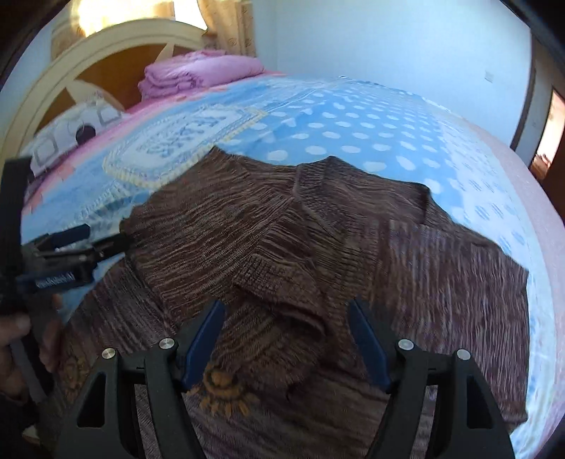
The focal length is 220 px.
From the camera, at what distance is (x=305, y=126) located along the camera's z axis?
357 millimetres

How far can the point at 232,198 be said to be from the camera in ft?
0.700

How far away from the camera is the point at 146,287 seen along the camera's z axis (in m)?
0.149

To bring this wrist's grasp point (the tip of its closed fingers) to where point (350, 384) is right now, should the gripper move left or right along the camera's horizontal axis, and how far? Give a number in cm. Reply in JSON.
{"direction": "right", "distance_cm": 3.8}

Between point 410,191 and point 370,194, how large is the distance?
0.166ft

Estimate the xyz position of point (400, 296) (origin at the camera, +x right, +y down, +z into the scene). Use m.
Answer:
(0.083, 0.038, 0.136)

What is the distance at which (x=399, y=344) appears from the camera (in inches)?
2.64

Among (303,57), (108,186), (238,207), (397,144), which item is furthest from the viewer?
(303,57)

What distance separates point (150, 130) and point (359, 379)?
0.601 m

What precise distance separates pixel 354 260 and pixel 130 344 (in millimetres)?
184

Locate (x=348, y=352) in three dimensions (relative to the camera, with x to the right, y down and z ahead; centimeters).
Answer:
(3.9, 6.7, 11.7)

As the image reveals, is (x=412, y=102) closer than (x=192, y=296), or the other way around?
(x=192, y=296)

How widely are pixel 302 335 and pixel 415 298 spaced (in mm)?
87

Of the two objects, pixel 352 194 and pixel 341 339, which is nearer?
pixel 341 339

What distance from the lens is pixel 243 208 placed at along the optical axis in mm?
205

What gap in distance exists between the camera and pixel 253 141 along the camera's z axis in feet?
1.025

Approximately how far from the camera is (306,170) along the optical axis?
0.785 feet

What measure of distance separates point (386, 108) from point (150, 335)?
2.299 ft

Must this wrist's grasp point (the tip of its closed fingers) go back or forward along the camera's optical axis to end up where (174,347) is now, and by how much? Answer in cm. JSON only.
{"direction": "back", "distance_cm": 6.3}

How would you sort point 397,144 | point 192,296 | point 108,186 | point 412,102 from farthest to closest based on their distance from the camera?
point 412,102 → point 397,144 → point 108,186 → point 192,296

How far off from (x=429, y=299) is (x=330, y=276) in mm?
81

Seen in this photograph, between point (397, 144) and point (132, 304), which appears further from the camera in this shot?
point (397, 144)

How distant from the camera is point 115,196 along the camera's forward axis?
0.233m

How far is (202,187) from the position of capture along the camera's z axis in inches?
8.57

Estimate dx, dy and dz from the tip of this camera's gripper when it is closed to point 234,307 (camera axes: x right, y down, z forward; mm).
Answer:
(-35, 7, 12)

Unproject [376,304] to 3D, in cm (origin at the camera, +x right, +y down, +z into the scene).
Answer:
(6.3, 4.2, 13.4)

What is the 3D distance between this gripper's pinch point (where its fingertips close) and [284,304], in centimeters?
1.1
